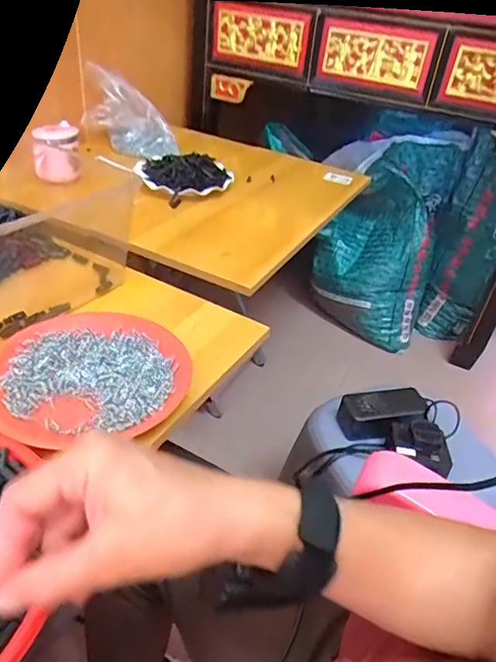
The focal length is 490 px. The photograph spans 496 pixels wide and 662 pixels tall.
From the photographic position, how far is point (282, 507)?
0.258 m

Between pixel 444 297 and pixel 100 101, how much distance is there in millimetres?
1071

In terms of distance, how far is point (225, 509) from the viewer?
245mm

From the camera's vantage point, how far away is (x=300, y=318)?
5.284 ft

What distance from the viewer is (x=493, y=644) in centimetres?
28.9

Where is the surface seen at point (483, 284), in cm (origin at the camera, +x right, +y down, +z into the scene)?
(67.6, -13.5, 140.9)

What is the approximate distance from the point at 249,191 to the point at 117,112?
15.61 inches

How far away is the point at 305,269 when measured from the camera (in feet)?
4.815

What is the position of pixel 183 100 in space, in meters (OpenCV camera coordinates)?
(-0.181, -0.645, 1.371)

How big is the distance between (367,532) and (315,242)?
1197mm

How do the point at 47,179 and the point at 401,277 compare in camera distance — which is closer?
the point at 47,179

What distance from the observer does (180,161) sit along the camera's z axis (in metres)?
0.929

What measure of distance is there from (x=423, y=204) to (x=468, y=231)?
0.144 metres

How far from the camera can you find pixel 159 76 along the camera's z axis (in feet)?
4.428

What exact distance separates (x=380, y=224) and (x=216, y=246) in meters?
0.493

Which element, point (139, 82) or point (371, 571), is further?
point (139, 82)

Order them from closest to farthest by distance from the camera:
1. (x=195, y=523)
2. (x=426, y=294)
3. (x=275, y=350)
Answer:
(x=195, y=523), (x=426, y=294), (x=275, y=350)

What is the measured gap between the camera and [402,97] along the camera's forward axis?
3.510 feet

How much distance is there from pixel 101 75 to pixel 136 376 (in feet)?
2.541

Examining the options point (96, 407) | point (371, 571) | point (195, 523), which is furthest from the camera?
point (96, 407)

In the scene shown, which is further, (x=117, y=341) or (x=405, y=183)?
(x=405, y=183)

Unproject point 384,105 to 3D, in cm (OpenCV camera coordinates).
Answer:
(31.4, -51.9, 112.5)

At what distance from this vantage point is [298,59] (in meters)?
1.132
